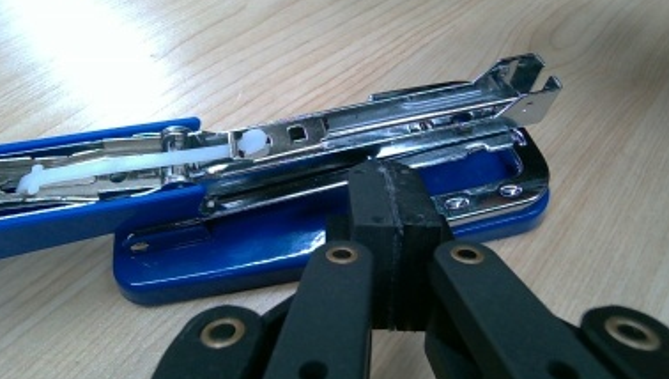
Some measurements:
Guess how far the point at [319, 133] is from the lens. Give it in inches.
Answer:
Looks like 4 in.
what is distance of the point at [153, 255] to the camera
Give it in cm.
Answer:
It's 11 cm away.
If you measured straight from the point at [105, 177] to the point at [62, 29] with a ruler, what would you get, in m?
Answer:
Best guess: 0.13 m.
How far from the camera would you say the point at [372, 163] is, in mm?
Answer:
It's roughly 100 mm from the lens.
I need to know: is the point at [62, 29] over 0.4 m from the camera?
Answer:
no
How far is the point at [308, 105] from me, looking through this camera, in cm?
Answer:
Looks like 15 cm.
